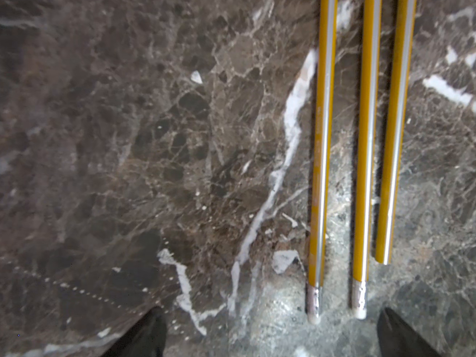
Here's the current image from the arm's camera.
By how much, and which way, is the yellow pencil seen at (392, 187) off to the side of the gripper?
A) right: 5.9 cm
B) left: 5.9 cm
A) right: 5.9 cm
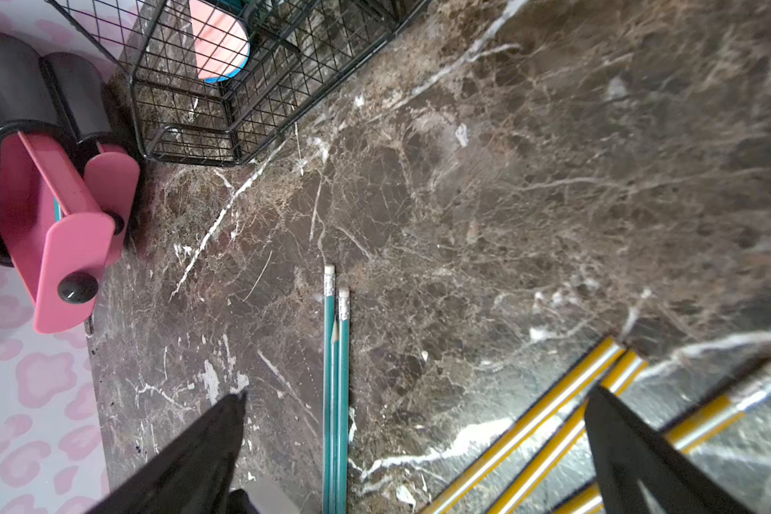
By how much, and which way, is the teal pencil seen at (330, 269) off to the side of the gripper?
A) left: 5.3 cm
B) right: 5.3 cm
A) left: 5.3 cm
